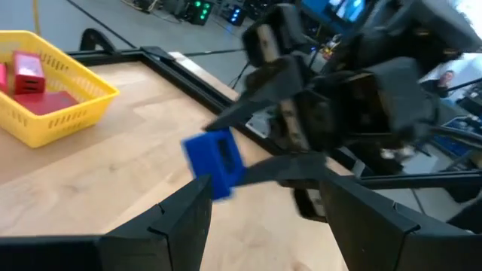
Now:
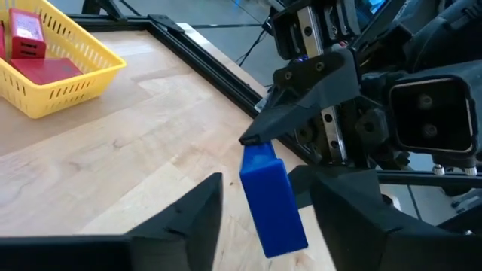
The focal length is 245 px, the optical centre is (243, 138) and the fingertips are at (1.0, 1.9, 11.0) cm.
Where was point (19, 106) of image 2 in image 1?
[20, 137]
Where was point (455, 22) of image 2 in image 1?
[396, 30]
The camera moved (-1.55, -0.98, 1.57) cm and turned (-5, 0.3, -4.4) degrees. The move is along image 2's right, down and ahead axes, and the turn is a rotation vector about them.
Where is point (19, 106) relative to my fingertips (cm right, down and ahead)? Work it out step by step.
Match in image 1: (20, 137)
Lens distortion: small
Without the rotation = (20, 137) rotated by (5, -0.3, 4.4) degrees = (18, 98)
Disparity in y = 98 - 106 = -8 px, too small to triangulate
Depth ~ 23.5 cm
Right of the camera ~ -21.8 cm
Down from the camera ~ -3.1 cm
Offset = (right, down, depth) - fingertips = (-21.8, -3.1, 23.5) - (1.0, 1.9, 11.0) = (-22.8, -5.0, 12.5) cm
Is that point where the fingertips would close? no
